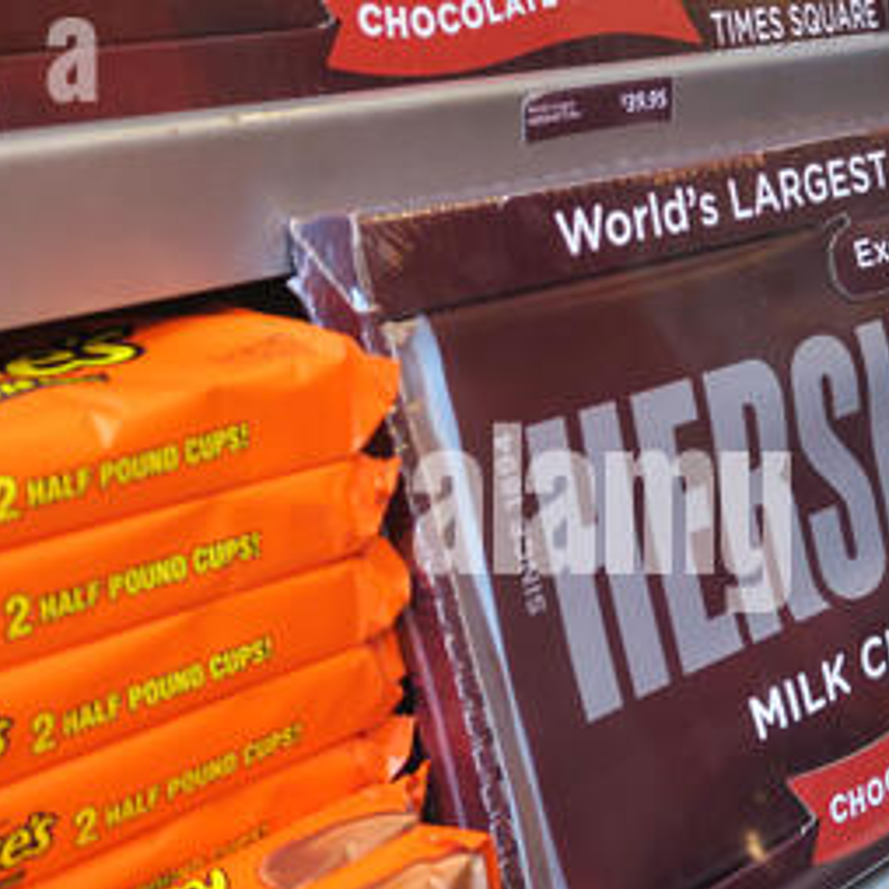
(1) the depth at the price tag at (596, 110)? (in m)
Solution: Approximately 1.007 meters.
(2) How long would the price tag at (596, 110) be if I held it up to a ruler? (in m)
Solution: It's 0.065 meters long.
